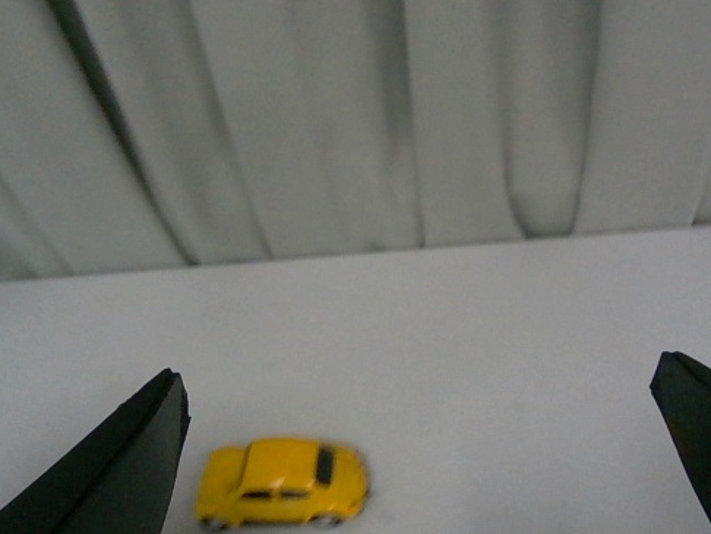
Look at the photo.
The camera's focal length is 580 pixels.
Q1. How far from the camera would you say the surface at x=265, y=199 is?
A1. From where the picture was taken, the surface at x=265, y=199 is about 52.3 cm away.

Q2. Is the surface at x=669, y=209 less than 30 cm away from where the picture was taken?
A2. no

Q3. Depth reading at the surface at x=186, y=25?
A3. The distance between the lens and the surface at x=186, y=25 is 42.1 cm.

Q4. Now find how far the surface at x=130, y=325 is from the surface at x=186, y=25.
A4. The distance of the surface at x=186, y=25 from the surface at x=130, y=325 is about 26.0 cm.

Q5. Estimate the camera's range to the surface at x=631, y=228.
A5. The camera is separated from the surface at x=631, y=228 by 49.3 cm.

